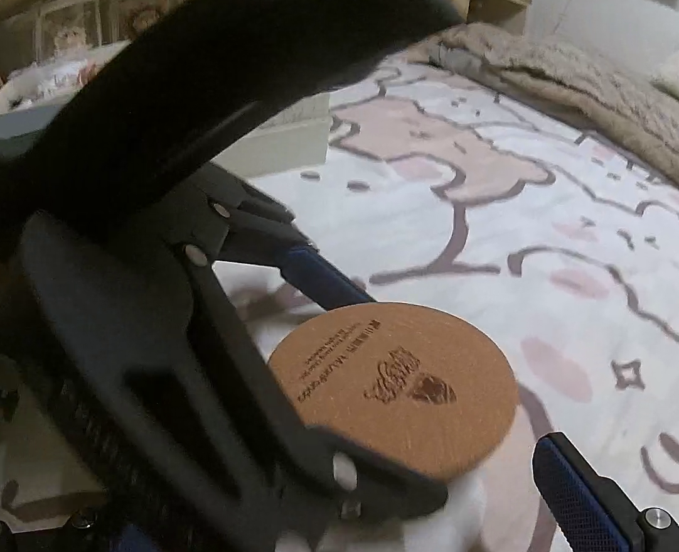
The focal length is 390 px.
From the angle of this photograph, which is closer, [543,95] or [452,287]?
[452,287]

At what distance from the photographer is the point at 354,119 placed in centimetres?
49.1

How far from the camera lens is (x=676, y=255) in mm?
298

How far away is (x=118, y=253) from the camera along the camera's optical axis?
0.220 ft

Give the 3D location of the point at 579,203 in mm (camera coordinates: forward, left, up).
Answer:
(365, -262, 89)

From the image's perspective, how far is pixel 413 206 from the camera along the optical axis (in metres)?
0.313

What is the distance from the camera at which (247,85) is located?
0.052 metres

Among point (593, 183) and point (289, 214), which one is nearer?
point (289, 214)

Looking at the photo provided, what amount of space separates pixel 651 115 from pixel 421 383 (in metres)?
0.818

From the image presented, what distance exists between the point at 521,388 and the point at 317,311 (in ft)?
0.364

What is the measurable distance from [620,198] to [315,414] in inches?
18.97

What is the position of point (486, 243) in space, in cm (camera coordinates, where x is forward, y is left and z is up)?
(27.5, -10.8, 2.6)

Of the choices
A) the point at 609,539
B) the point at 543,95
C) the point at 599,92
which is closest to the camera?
the point at 609,539

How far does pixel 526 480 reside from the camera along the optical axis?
5.02 inches

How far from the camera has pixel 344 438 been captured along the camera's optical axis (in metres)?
0.081

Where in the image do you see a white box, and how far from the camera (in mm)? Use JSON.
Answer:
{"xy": [283, 134], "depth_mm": 322}

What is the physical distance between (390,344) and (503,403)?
49mm

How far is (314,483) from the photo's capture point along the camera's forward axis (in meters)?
0.063
